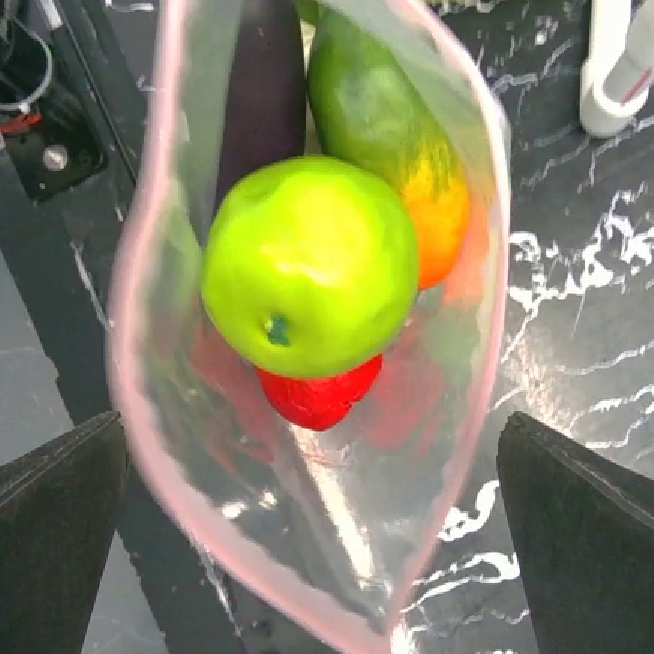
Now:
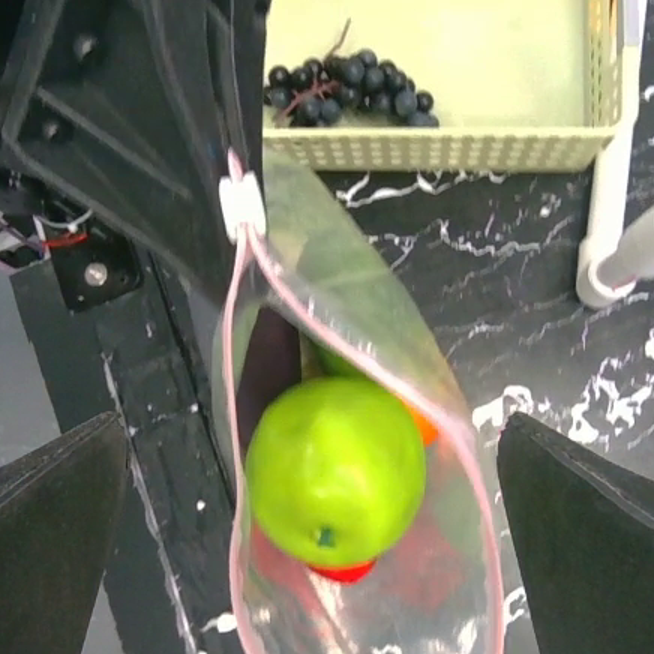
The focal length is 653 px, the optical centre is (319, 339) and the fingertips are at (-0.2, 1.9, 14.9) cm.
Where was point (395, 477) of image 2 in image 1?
[373, 264]
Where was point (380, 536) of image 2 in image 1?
[347, 336]
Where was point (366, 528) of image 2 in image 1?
[328, 319]
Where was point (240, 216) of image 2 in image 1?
out of view
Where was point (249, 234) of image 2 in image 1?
out of view
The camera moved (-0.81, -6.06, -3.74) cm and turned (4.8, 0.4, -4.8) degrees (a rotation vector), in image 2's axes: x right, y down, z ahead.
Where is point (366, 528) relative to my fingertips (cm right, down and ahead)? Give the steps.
Match in image 1: (328, 319)
Lens distortion: small
With the camera's turn undone = (328, 319) rotated by (-4.8, -0.4, 4.8) degrees = (323, 374)
Parallax in y = 374 - 528 = -154 px
Pixels from centre = 374 - 339 = 35 px
Depth = (focal length * move down - pixels from centre * move ahead) / parallax = (653 * (-6.06) - 35 * (-3.74)) / (-154) = (-3957.18 - (-130.9)) / (-154) = -3826.28 / (-154) = 24.8 cm
Right of the camera = (x - centre x) * depth / focal length = (366 - 319) * 24.8 / 653 = 1.8 cm
Down from the camera = (y - centre y) * depth / focal length = (528 - 339) * 24.8 / 653 = 7.2 cm
Offset = (right, down, depth) - fingertips = (1.8, 7.2, 24.8) - (-0.2, 1.9, 14.9) = (2.0, 5.3, 9.9) cm
Between the fingers? no
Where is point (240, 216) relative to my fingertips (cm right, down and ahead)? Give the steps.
Match in image 1: out of view, so can't triangulate
Depth by eye: about 16.9 cm
Right of the camera = (x - centre x) * depth / focal length = (240 - 319) * 16.9 / 653 = -2.0 cm
Down from the camera = (y - centre y) * depth / focal length = (216 - 339) * 16.9 / 653 = -3.2 cm
Offset = (right, down, depth) - fingertips = (-2.0, -3.2, 16.9) - (-0.2, 1.9, 14.9) = (-1.8, -5.1, 2.0) cm
Between the fingers? no
